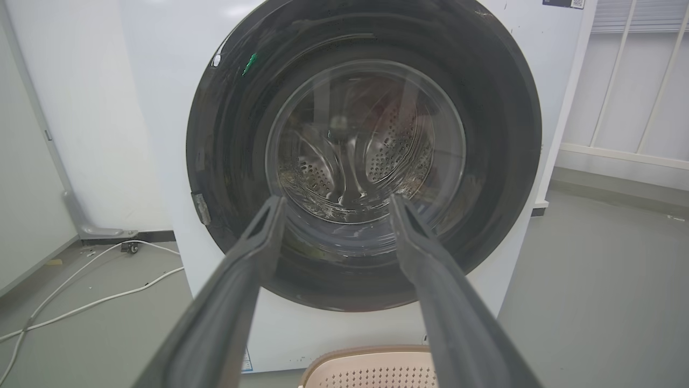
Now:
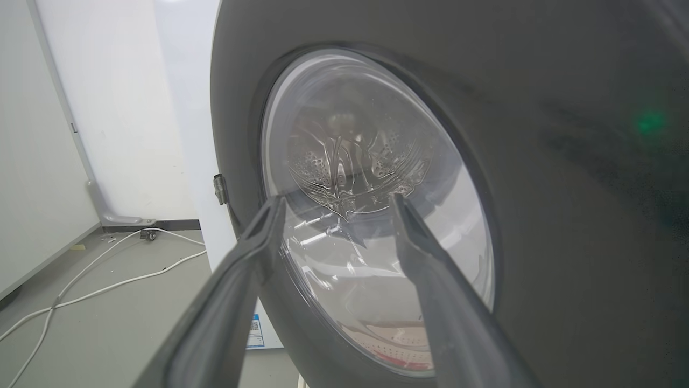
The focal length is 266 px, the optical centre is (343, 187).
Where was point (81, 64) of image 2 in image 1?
[54, 68]
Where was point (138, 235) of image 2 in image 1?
[118, 248]
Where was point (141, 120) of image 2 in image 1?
[120, 127]
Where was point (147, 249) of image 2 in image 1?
[128, 262]
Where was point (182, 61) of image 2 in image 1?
[151, 61]
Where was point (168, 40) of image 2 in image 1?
[134, 38]
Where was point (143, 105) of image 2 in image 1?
[122, 111]
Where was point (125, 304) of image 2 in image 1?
[103, 325]
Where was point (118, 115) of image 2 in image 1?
[95, 121]
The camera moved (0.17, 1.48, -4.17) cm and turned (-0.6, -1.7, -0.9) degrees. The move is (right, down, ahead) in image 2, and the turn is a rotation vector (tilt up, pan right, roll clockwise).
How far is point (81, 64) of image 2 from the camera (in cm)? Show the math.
Match in image 1: (54, 68)
Lens distortion: too large to triangulate
Depth ≈ 86.1 cm
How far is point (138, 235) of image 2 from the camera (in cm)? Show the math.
Match in image 1: (118, 248)
Lens distortion: too large to triangulate
Depth ≈ 112.0 cm
